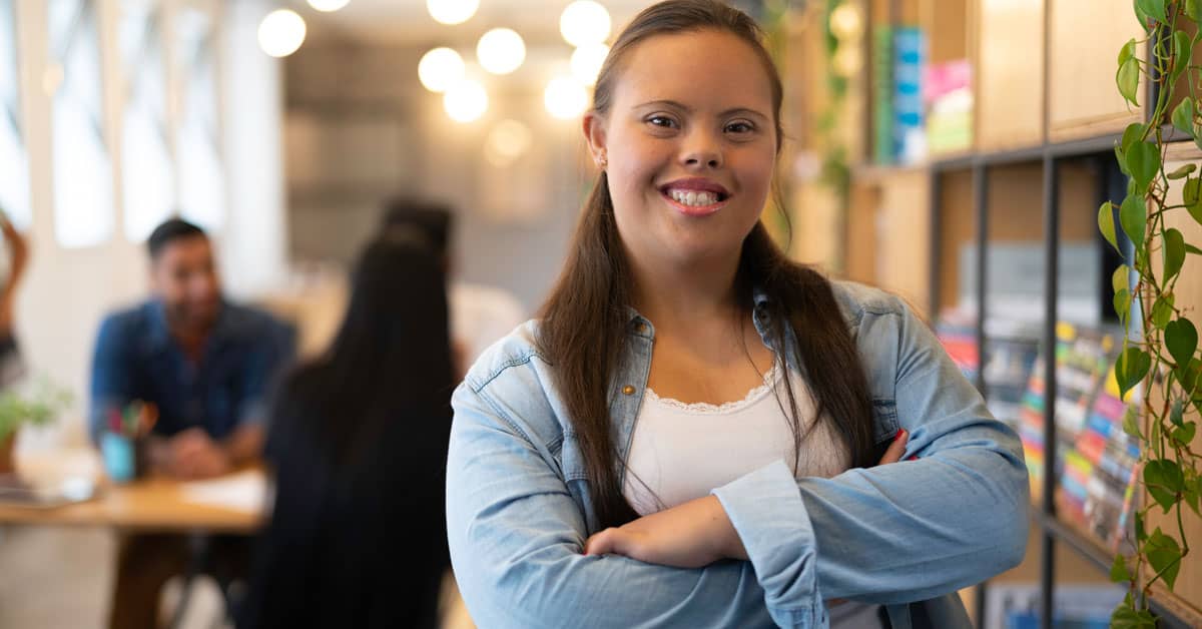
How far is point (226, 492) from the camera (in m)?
2.934
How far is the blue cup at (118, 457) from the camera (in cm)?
299.4
